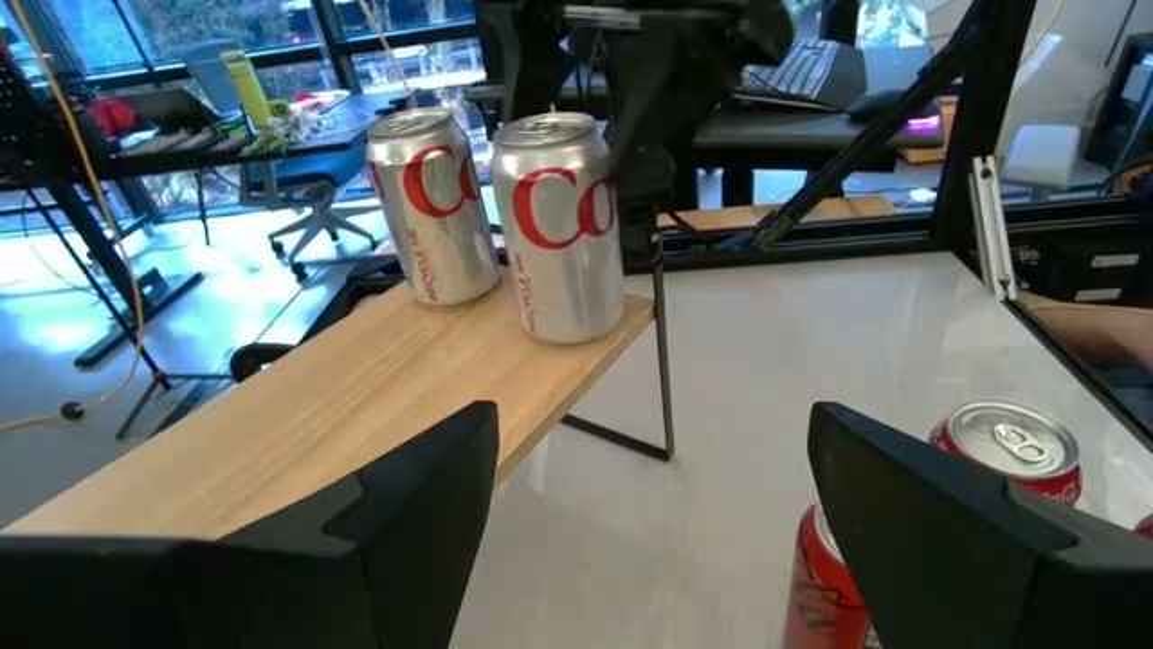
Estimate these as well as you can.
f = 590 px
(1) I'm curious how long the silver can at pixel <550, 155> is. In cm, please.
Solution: 12.9 cm
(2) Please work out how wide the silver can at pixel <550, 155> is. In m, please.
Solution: 0.062 m
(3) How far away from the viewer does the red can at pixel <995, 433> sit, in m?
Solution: 0.291 m
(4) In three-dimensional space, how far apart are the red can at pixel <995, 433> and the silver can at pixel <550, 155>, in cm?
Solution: 26.5 cm
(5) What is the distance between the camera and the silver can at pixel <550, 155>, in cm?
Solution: 29.5 cm
